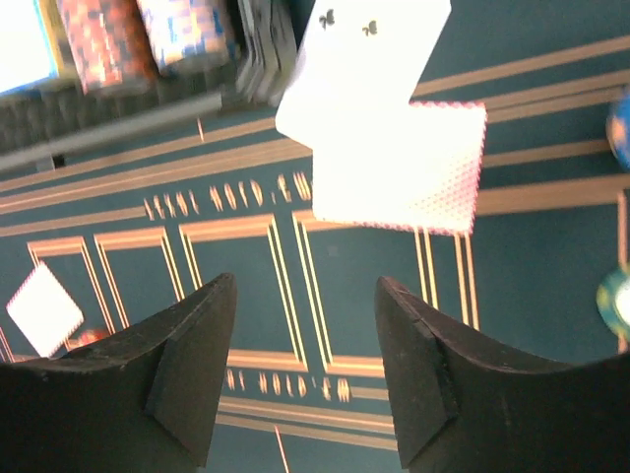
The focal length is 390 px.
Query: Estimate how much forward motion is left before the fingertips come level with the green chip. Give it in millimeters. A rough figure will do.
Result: Still 11 millimetres.
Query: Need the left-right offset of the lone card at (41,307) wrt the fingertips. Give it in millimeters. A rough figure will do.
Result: For the lone card at (41,307): 258 millimetres to the left.
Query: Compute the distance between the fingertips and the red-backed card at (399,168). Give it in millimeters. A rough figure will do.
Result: roughly 91 millimetres
